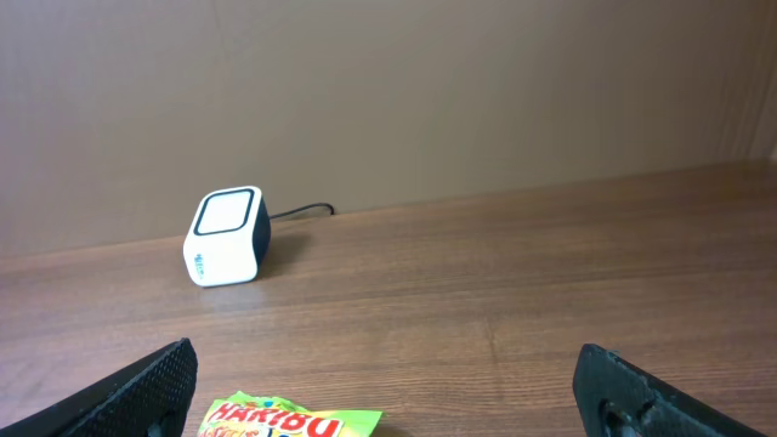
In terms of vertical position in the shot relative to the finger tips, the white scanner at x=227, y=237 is further up.
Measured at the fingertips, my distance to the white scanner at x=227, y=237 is 43.4cm.
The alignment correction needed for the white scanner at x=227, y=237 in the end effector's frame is 19.6cm left and 15.2cm down.
